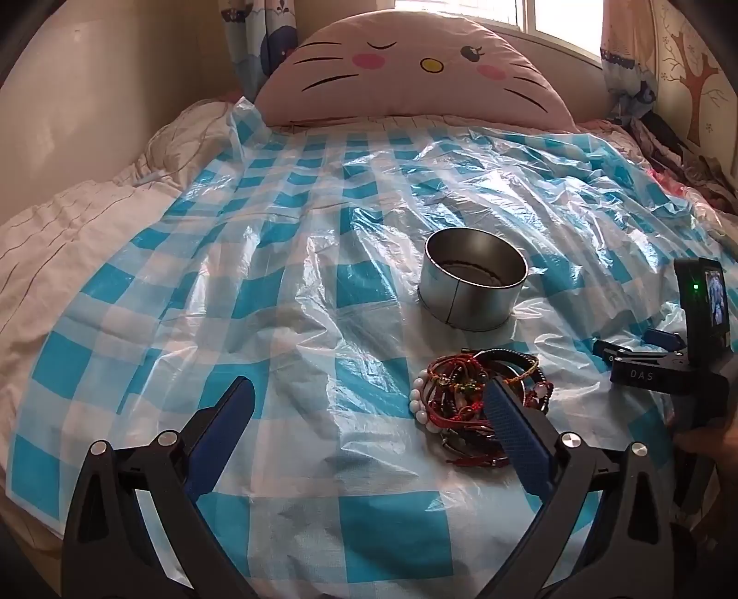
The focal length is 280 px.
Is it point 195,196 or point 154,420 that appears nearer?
point 154,420

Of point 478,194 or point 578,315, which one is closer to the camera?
point 578,315

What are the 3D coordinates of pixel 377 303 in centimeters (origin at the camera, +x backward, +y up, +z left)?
(-25.5, -0.3, -1.0)

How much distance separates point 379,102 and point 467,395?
889 millimetres

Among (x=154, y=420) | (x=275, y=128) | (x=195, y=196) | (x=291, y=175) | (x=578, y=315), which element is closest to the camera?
(x=154, y=420)

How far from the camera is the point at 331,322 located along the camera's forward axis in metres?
0.243

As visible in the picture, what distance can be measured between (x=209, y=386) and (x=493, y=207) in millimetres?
401

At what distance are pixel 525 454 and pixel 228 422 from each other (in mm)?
100

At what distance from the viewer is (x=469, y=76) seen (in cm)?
63.8

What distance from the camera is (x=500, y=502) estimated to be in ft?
0.385

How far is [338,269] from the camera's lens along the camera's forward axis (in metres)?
0.287

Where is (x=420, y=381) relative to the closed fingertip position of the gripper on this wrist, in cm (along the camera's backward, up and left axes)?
(-6.7, -2.4, -3.9)

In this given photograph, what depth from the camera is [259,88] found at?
68.9 cm

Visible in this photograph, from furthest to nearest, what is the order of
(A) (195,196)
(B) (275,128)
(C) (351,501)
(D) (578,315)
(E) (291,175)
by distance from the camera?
(B) (275,128), (E) (291,175), (A) (195,196), (D) (578,315), (C) (351,501)

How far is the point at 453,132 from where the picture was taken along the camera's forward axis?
673 millimetres

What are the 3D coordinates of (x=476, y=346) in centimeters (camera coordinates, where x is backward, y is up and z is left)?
(-22.6, -3.9, -9.3)

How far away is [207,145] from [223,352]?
591mm

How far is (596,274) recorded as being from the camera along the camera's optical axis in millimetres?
249

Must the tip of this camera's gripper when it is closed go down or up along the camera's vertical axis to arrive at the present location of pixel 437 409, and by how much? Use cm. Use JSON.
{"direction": "down", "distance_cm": 3.4}

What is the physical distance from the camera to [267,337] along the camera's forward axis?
0.237 meters

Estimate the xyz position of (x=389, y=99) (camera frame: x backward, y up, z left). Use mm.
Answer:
(-727, 629, -70)

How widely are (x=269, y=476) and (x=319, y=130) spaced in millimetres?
875

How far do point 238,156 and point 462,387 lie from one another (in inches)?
24.83

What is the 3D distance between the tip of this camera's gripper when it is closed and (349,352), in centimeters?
9.2

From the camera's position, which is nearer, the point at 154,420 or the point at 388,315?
the point at 154,420

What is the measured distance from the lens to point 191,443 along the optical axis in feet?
0.206

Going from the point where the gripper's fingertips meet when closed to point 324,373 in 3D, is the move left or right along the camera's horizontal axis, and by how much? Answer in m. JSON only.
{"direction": "left", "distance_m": 0.029}
